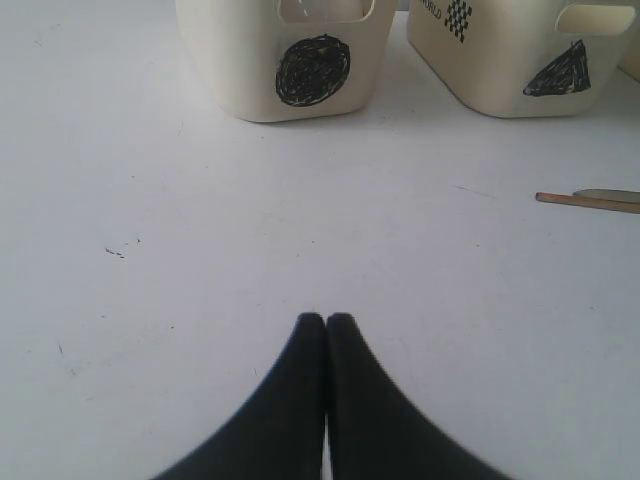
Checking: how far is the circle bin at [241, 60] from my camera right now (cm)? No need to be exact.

roughly 45 cm

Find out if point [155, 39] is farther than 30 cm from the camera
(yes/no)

yes

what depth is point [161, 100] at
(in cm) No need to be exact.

roughly 50 cm

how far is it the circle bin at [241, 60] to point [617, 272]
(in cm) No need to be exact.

roughly 36 cm

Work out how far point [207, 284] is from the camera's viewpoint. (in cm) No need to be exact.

roughly 32 cm

